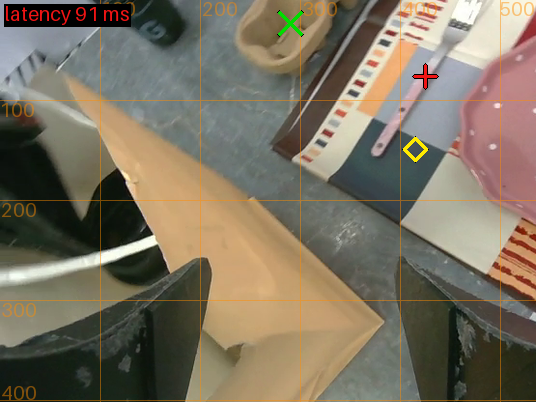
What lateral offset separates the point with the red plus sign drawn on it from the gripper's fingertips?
Right by 5.2 inches
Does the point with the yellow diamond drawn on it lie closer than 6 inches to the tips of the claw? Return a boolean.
False
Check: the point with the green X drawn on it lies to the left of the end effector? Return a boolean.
True
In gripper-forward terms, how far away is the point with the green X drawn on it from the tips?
Roughly 16.5 inches
